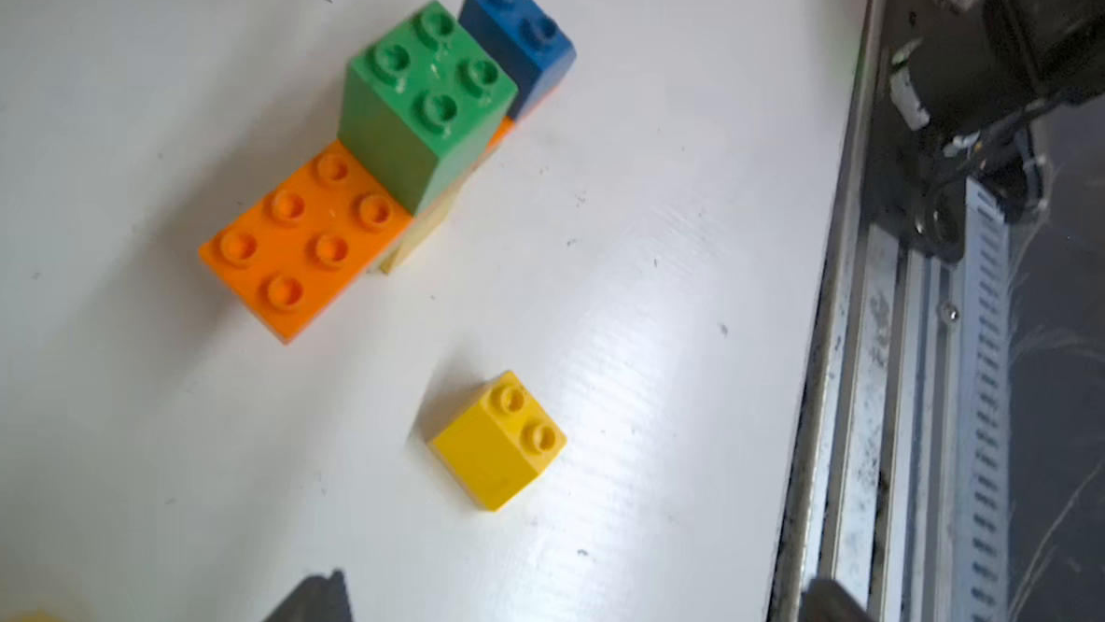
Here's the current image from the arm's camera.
**Question:** how big is the orange plate near column 298, row 247 lengthwise
(A) 1.1 inches
(B) 1.9 inches
**Answer:** B

